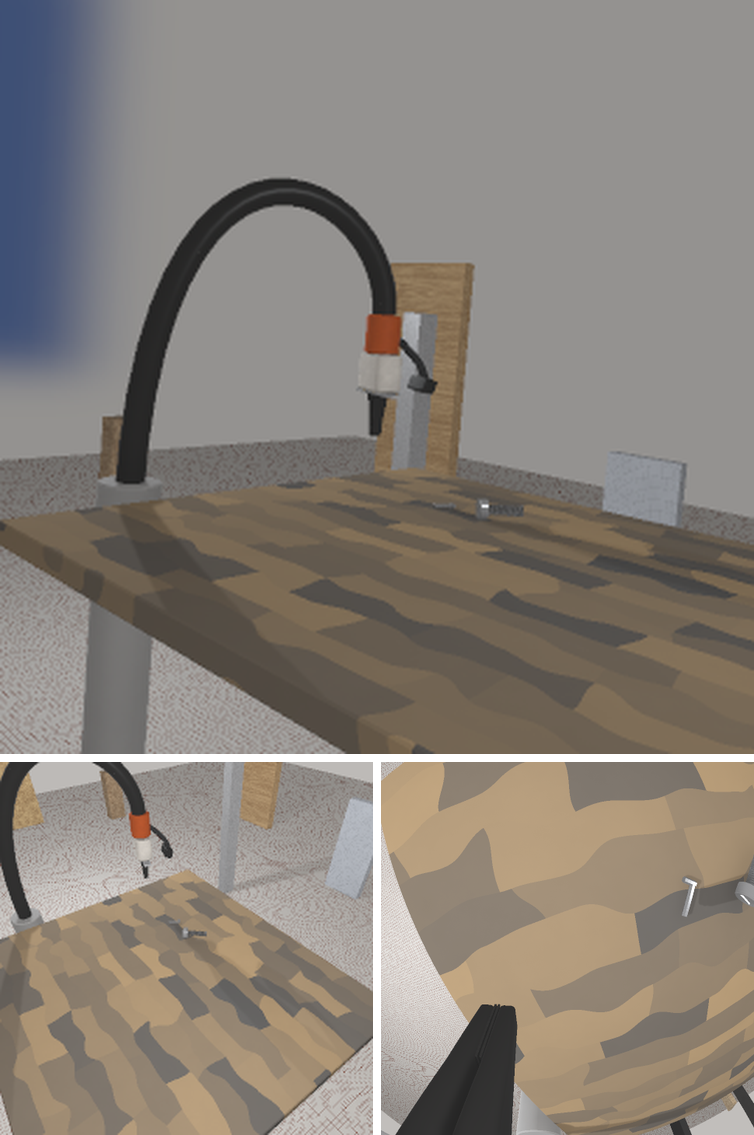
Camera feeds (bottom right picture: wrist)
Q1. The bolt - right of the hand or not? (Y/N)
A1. Y

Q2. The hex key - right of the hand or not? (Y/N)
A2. Y

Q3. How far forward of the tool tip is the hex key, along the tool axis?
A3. 8.3 centimetres

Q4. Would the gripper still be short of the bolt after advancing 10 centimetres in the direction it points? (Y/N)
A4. N

